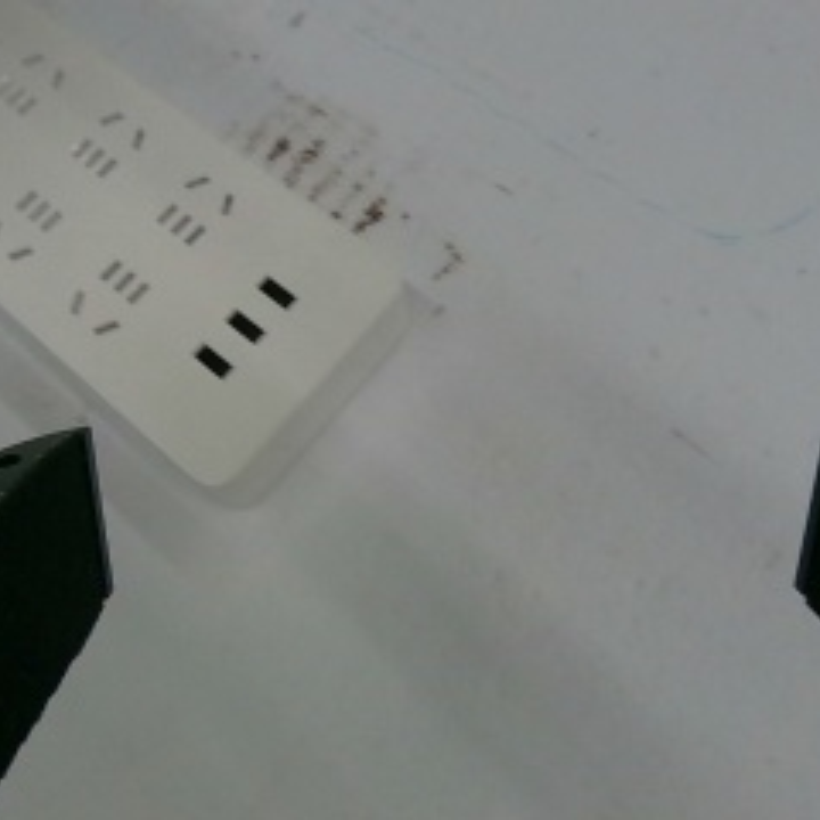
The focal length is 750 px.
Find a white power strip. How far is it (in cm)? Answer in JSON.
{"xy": [213, 305], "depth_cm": 22.2}
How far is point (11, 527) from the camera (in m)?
0.08
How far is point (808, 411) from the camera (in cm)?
22.5
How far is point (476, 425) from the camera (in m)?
0.23
